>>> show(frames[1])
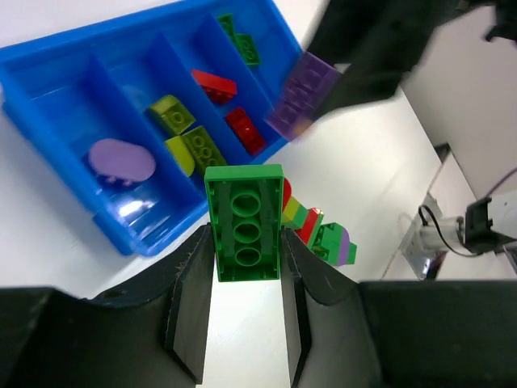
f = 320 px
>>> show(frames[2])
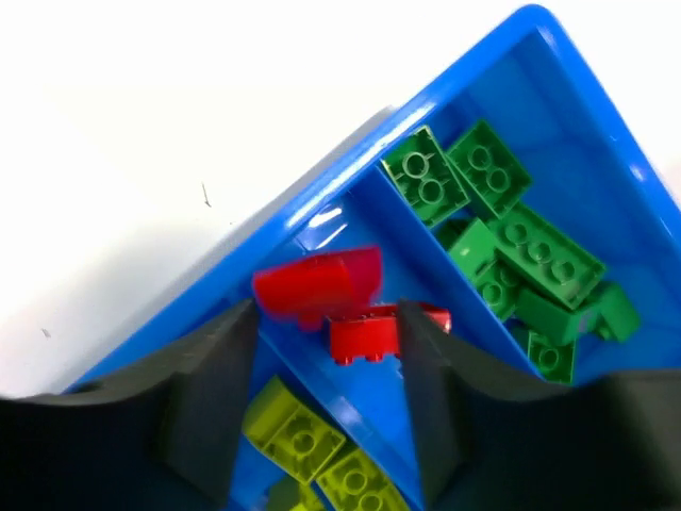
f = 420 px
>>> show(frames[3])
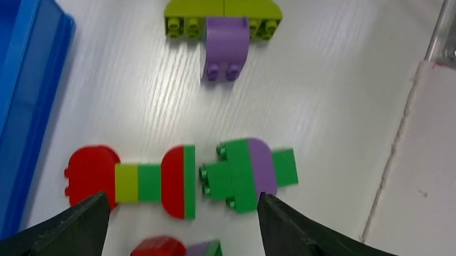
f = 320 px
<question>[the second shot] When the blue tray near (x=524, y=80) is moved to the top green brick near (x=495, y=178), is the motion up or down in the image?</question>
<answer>down</answer>
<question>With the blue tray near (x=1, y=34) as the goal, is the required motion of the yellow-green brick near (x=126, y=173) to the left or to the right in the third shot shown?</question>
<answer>left</answer>
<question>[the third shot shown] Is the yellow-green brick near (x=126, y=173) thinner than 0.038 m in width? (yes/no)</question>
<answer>yes</answer>
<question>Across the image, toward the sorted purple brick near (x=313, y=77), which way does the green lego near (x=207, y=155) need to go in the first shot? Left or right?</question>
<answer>right</answer>
